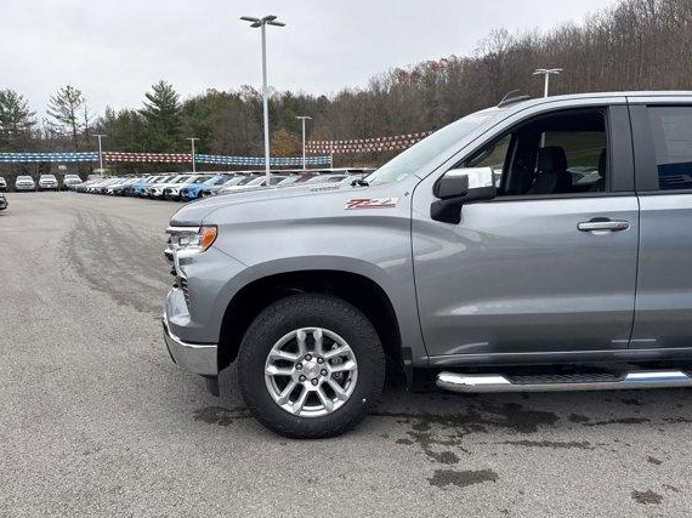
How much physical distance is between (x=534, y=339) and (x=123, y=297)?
5651mm

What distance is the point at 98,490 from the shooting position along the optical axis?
2966 millimetres

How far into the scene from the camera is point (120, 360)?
499cm

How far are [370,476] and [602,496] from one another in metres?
1.15

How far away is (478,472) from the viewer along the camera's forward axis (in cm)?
312

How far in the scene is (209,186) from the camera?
30.7m

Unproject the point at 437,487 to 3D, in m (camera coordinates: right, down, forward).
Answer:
(0.47, 1.17, 2.99)

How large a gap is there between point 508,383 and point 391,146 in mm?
39721

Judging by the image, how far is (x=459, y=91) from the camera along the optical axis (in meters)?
63.5

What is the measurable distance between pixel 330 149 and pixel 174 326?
168ft

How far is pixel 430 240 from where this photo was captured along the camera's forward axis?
3326 mm

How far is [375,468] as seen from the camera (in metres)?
3.16

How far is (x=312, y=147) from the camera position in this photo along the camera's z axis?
203ft

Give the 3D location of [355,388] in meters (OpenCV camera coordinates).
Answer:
(0.05, 0.76, 3.43)

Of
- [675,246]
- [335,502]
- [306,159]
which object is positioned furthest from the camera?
[306,159]

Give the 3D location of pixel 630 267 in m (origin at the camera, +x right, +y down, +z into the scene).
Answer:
(1.62, 0.05, 3.35)

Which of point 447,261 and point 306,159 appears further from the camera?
point 306,159

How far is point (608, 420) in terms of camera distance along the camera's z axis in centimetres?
375

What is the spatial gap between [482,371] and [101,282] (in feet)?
21.7

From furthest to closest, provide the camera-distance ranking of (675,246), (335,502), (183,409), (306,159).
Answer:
1. (306,159)
2. (183,409)
3. (675,246)
4. (335,502)

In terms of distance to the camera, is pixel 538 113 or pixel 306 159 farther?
pixel 306 159

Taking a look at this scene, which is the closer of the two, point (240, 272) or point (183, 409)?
point (240, 272)

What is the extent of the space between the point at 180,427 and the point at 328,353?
111 cm
